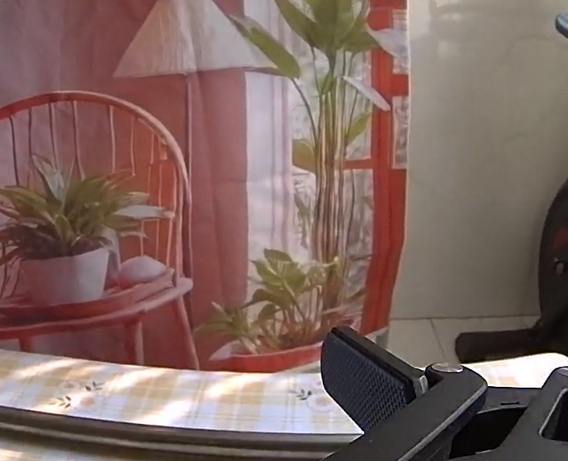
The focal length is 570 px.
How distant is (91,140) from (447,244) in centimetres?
112.5

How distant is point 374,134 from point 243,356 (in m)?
0.501

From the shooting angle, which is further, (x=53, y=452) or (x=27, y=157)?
(x=27, y=157)

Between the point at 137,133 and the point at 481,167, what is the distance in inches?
41.36

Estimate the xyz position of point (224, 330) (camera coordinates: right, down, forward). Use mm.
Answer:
(-109, 188, 1083)

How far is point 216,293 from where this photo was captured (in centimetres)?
104.5

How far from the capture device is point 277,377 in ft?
2.281

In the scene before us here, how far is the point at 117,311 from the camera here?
0.923m

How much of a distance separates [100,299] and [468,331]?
1.096 m

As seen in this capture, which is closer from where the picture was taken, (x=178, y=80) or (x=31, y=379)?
(x=31, y=379)

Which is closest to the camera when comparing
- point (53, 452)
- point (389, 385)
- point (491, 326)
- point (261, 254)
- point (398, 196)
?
point (389, 385)

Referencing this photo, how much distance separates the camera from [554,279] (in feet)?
4.620

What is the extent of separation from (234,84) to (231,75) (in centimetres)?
1.7

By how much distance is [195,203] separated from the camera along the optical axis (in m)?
0.955

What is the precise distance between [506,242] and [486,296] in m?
0.176

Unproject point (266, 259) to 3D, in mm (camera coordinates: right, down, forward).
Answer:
(-31, 54, 1077)

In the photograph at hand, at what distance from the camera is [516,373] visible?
682mm

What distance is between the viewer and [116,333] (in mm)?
934

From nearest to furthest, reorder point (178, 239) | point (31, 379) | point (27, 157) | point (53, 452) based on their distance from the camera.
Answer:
point (53, 452) → point (31, 379) → point (27, 157) → point (178, 239)

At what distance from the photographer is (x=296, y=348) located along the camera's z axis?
1.176 meters

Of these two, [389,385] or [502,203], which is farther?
[502,203]

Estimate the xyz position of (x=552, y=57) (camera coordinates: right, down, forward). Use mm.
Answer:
(777, -451, 1442)

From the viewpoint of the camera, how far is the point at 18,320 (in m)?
0.841
